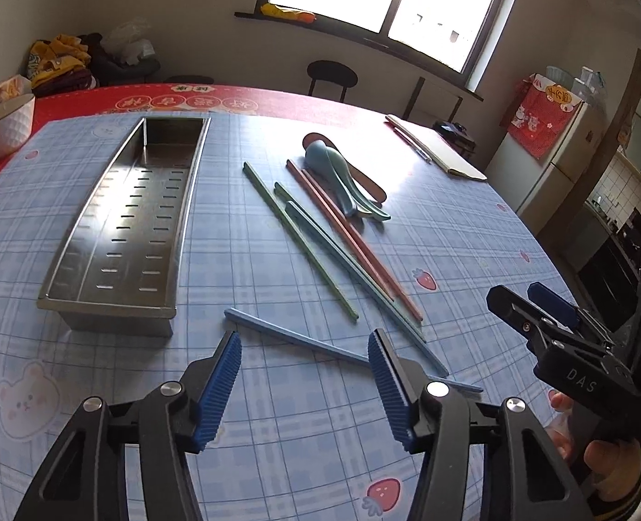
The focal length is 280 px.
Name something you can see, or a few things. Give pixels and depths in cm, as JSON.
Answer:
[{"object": "blue plaid tablecloth", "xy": [259, 439], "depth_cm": 14.1}, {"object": "slim blue plastic chopstick", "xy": [305, 342], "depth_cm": 19.1}]

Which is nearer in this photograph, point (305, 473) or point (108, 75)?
point (305, 473)

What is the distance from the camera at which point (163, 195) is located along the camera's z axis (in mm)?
249

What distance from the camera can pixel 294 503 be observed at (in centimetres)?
11.8

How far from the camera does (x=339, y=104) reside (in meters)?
0.650

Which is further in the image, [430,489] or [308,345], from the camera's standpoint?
[308,345]

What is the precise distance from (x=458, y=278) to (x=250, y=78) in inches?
50.89

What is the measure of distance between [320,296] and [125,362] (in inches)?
6.12

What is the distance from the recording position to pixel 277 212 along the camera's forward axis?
0.281 meters

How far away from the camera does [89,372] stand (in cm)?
12.5

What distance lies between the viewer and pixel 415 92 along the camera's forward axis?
136.6 centimetres

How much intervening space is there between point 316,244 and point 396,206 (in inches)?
6.10

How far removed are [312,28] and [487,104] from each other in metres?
1.290

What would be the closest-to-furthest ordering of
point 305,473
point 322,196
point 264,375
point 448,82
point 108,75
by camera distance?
1. point 305,473
2. point 264,375
3. point 322,196
4. point 108,75
5. point 448,82

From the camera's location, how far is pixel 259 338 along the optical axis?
7.36 inches

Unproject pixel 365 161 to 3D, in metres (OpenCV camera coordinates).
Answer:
(0.073, -0.160, 0.434)

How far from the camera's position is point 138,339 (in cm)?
15.4

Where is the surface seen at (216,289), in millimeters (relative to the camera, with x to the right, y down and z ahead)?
(-77, 22, 201)
